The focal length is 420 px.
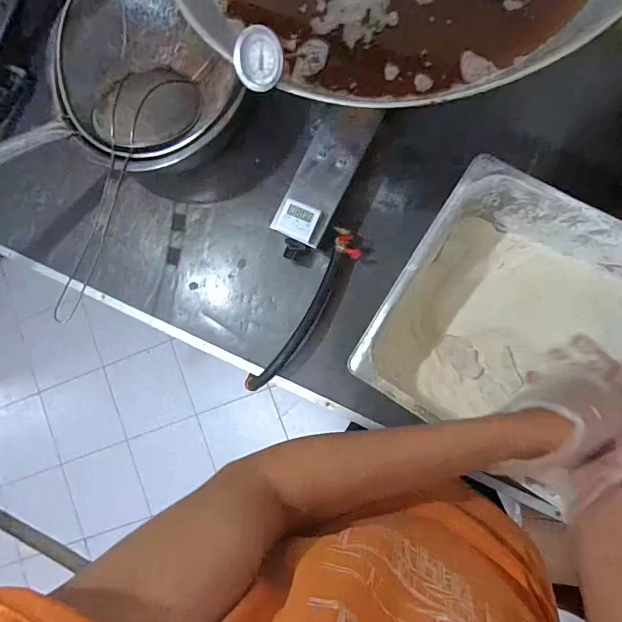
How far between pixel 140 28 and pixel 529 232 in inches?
27.13

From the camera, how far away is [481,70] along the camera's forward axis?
0.451 m

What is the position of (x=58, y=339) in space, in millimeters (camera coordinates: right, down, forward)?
(-1001, 115, 1607)

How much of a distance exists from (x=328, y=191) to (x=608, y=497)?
1.631 feet

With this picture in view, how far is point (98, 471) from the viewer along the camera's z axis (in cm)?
156.6

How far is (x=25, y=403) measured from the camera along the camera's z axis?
1.641 meters

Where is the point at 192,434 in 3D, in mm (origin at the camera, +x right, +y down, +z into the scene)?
(-436, 456, 1500)

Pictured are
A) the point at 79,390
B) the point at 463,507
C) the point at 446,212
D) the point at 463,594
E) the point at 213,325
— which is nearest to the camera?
the point at 463,594

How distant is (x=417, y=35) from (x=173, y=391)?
1382 millimetres

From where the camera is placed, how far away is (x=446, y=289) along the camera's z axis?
0.663m

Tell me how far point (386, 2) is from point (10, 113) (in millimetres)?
718

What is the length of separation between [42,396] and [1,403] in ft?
0.664

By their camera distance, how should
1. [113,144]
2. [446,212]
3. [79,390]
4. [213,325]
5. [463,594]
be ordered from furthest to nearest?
1. [79,390]
2. [213,325]
3. [113,144]
4. [446,212]
5. [463,594]

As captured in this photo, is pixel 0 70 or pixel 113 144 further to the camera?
pixel 0 70

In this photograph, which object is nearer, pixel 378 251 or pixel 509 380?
pixel 509 380

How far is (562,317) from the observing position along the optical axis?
594 mm

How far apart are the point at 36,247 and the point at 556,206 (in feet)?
2.821

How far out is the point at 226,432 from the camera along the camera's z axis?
1494 mm

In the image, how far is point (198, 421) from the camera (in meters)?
1.506

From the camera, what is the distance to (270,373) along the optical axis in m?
0.665

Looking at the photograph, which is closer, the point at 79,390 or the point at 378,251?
the point at 378,251

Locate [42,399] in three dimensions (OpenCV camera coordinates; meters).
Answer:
(-1.075, 0.353, 1.614)

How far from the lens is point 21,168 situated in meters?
0.745
